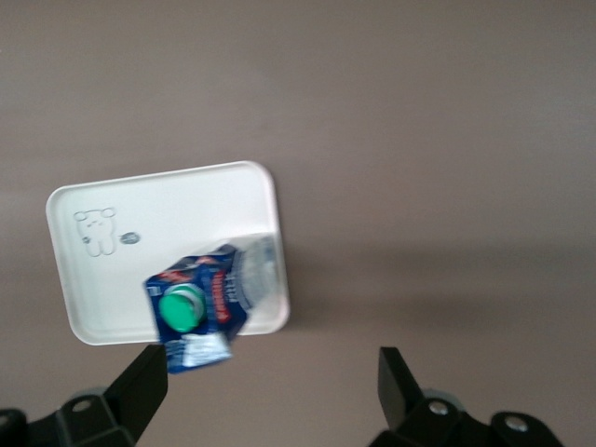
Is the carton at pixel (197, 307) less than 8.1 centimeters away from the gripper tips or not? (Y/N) N
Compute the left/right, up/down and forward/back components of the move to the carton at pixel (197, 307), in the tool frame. left: 7.1 centimeters, down: 2.2 centimeters, forward: 12.6 centimeters
